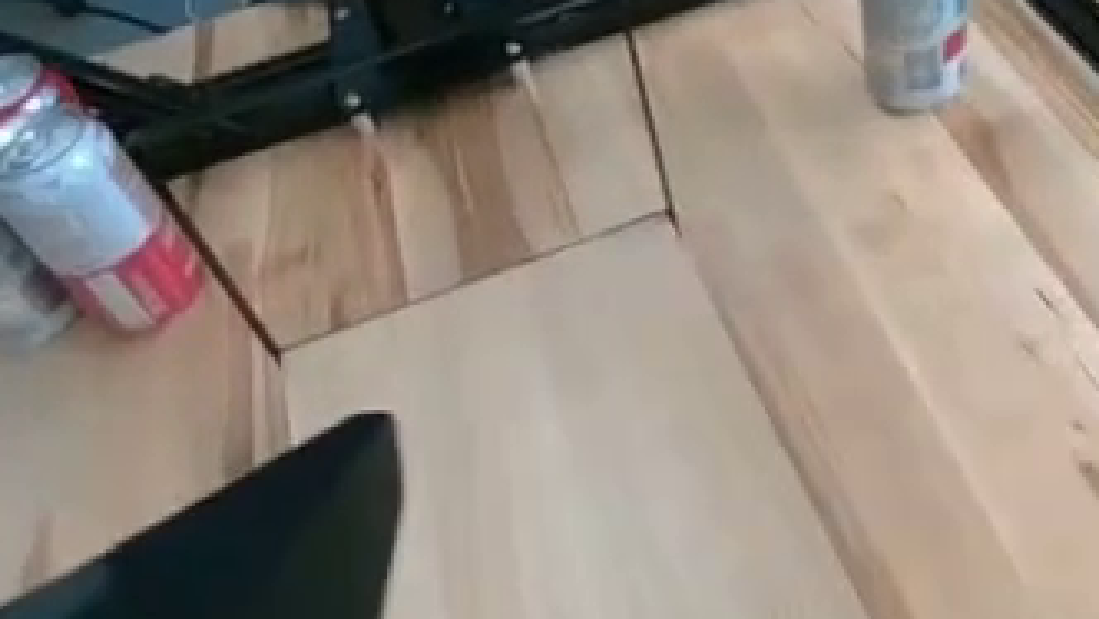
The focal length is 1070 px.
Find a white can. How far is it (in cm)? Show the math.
Location: (71, 190)
Endpoints: (13, 121), (170, 318)
Size in pixels = sqrt((170 - 13)^2 + (318 - 121)^2) = 252 px
Real size: about 12.7 cm
Distance = focal length * real size / size in pixels = 1070 * 12.7 / 252 = 53.9 cm
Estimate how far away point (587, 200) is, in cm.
61.3
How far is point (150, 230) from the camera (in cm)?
57.0
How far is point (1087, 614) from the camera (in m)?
0.408
